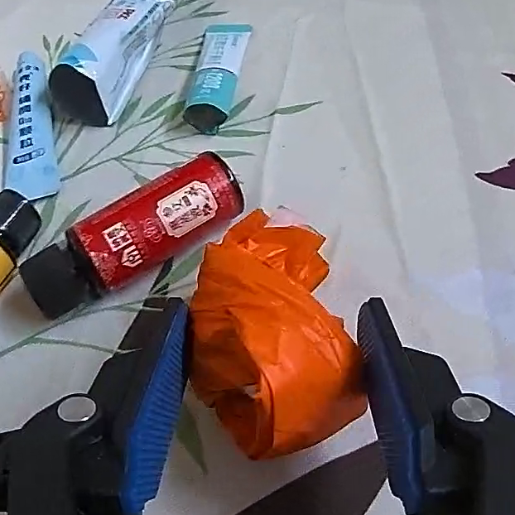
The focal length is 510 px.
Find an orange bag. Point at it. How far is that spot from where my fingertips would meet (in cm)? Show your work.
Where the fingertips would meet: at (280, 327), depth ≈ 12.9 cm
Orange bag: at (276, 357), depth ≈ 9.2 cm
Forward = object depth - fingertip depth = 9.2 - 12.9 = -3.7 cm
Right of the fingertips ≈ -0.1 cm
Down from the fingertips ≈ -0.4 cm
Total distance = √(forward² + right² + down²) = √((-3.7)² + (-0.1)² + (-0.4)²) = 3.7 cm
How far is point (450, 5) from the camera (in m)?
0.282
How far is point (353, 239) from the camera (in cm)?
16.4
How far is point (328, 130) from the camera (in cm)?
20.1
